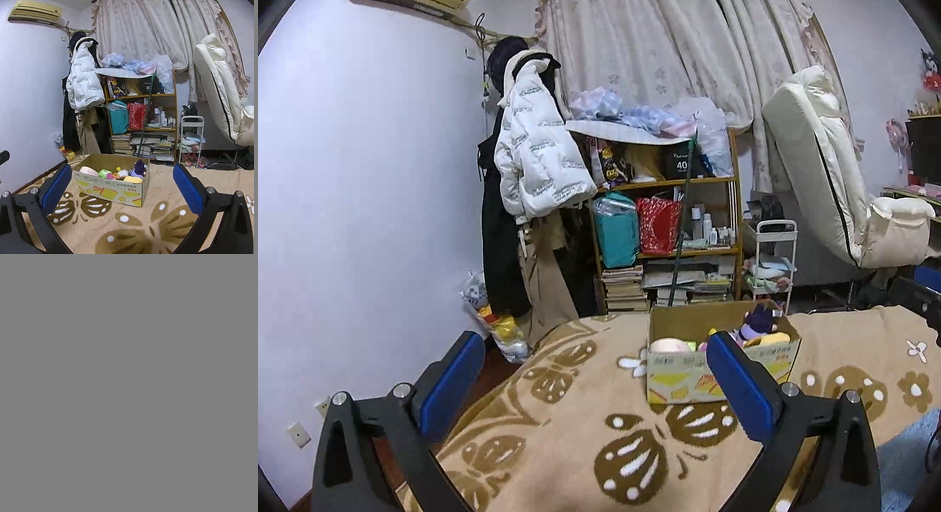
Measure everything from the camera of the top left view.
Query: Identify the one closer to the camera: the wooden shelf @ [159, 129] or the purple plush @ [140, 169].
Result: The purple plush.
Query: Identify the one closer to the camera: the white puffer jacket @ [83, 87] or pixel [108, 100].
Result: The white puffer jacket @ [83, 87].
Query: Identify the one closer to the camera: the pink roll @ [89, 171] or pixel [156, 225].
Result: Pixel [156, 225].
